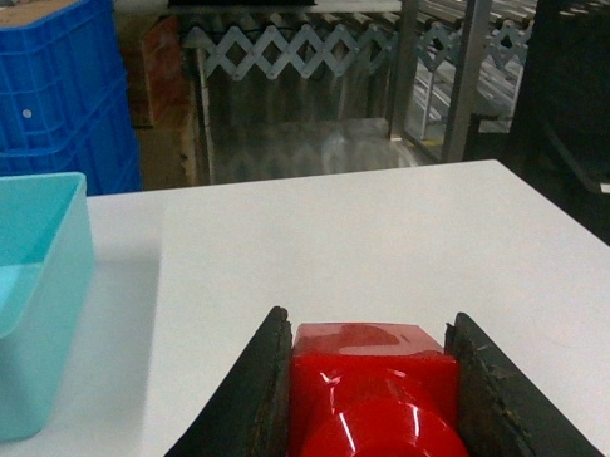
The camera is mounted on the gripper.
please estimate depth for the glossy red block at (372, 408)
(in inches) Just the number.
3.0
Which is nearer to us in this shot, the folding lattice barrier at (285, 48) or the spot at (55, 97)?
spot at (55, 97)
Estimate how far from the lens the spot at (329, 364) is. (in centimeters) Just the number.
8.7
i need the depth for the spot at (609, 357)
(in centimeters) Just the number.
45.2
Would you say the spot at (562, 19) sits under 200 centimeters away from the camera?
yep
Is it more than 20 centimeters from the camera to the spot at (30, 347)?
yep
